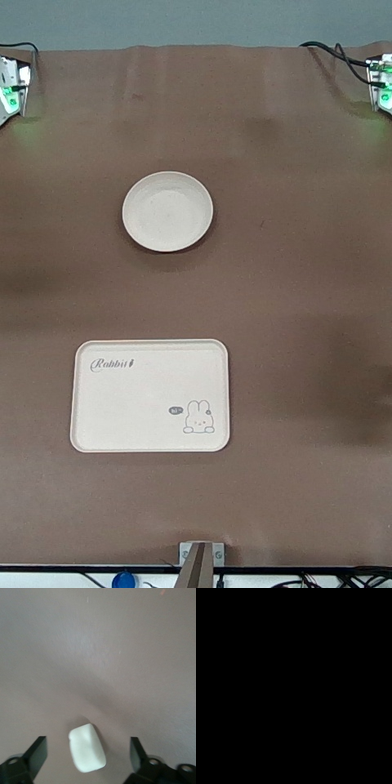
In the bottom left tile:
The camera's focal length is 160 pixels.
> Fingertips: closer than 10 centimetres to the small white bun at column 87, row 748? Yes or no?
yes
